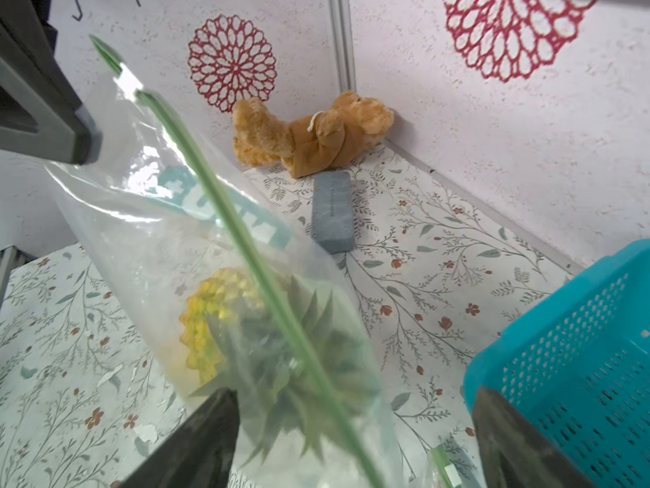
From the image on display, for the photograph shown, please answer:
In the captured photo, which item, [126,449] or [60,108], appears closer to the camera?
[60,108]

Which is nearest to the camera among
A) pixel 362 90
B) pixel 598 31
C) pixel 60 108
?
pixel 60 108

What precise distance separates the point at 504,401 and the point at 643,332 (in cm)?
36.3

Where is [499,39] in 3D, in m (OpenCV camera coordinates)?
(0.233, -0.254, 0.374)

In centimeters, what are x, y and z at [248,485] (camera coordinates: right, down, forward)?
(-7.0, 21.3, 30.3)

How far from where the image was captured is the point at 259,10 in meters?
0.591

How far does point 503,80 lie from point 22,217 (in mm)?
847

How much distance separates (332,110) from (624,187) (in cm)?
41.2

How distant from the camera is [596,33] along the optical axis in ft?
0.925

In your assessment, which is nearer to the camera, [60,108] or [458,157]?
[60,108]

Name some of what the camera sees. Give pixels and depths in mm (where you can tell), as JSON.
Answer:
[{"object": "grey block", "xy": [332, 212], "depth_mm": 488}, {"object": "green zip strip", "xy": [255, 260]}, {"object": "plush toy", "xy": [310, 133], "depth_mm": 546}]

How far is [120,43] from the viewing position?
1.758ft

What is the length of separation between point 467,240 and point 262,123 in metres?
0.366

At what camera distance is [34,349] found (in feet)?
1.519

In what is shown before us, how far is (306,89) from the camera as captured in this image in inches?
28.43

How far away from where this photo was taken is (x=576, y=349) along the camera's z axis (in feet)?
0.946

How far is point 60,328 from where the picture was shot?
1.570ft

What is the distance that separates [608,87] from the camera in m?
0.292
